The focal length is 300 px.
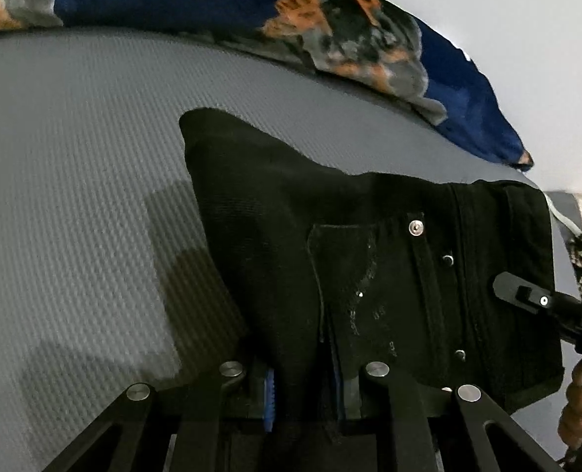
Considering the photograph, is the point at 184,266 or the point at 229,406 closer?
the point at 229,406

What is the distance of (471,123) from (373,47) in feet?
0.700

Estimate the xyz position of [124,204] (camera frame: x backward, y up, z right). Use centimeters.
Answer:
(-18.1, 2.1, -11.2)

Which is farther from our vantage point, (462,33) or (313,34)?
(462,33)

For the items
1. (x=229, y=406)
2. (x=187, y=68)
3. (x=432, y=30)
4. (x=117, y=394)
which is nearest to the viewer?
(x=229, y=406)

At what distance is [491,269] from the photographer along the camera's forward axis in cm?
18.0

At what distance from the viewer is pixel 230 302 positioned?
7.13 inches

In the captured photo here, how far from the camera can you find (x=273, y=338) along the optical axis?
96 mm

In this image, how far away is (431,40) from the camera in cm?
32.1

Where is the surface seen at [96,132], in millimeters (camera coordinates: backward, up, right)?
(-195, 81, -155)

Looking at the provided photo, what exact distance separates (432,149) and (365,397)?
400 mm

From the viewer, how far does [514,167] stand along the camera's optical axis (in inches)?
21.35

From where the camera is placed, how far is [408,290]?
6.59 inches

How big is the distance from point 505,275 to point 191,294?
0.678ft

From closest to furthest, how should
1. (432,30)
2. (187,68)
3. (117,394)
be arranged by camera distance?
1. (117,394)
2. (187,68)
3. (432,30)

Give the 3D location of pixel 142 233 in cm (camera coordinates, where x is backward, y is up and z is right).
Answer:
(-17.8, 0.2, -9.6)

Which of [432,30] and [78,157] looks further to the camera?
[432,30]

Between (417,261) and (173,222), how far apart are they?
0.158 metres

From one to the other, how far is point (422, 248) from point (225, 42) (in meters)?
0.312

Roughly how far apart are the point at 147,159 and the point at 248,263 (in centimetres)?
15.0

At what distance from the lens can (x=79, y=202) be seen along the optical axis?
16.7cm

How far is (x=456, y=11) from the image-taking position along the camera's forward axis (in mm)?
321

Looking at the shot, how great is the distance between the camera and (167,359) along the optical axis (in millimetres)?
150
